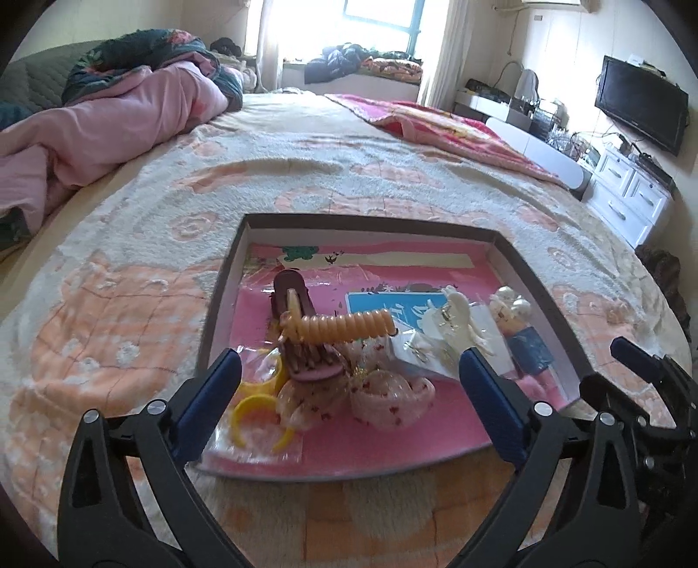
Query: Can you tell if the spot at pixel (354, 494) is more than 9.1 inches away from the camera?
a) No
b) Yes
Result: a)
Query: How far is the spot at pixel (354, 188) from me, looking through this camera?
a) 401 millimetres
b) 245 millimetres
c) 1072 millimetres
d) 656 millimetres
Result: a)
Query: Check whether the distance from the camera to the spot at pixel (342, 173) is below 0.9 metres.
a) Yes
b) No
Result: a)
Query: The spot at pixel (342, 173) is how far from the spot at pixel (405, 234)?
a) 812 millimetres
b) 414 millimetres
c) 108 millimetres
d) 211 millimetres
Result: d)
